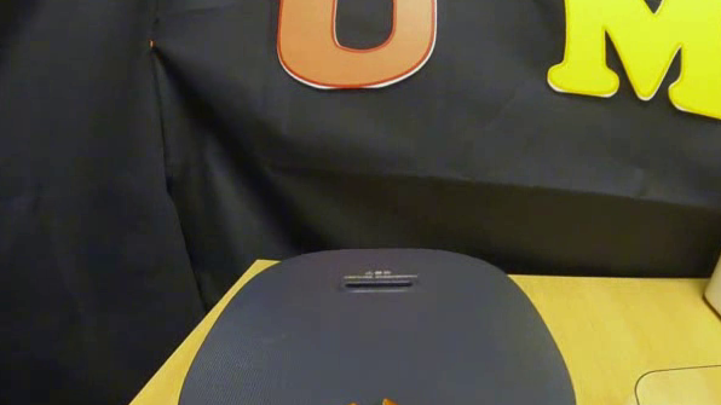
The depth at point (592,151) is 48.9 cm.
From the viewpoint of this photo, point (180,204) is 75.7 cm away.
Seen from the camera, point (104,314) lies at a depth of 63.9 cm.
